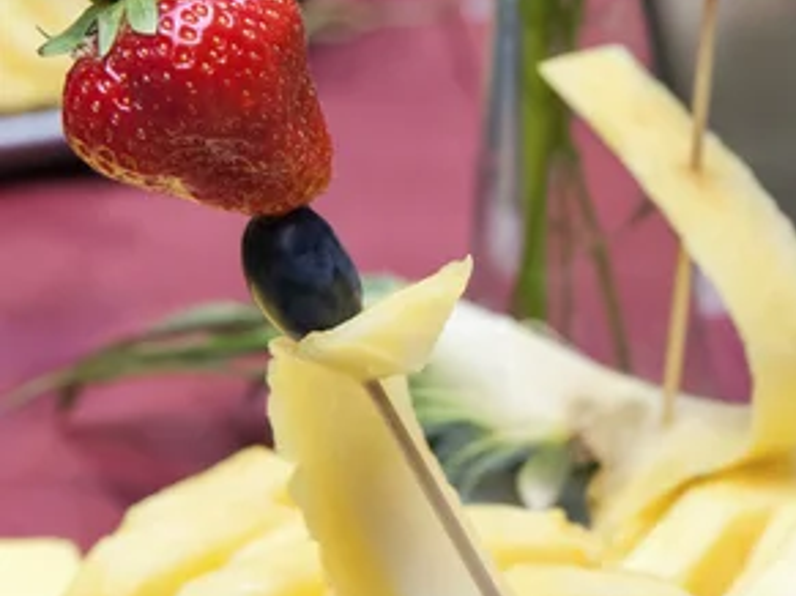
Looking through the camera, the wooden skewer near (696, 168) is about 64.8 centimeters away.
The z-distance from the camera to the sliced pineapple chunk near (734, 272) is 63.7 centimeters.
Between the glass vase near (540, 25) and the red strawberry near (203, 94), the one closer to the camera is the red strawberry.
